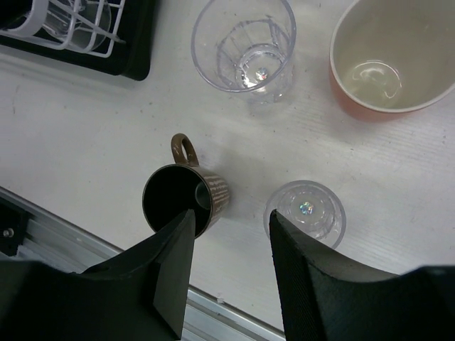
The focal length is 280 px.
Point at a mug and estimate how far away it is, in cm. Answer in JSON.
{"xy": [392, 46], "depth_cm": 22.2}
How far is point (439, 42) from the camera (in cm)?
18.2
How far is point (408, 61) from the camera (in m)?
0.228
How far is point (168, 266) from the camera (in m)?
0.088
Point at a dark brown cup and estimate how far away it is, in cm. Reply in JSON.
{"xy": [182, 186], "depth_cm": 28.0}
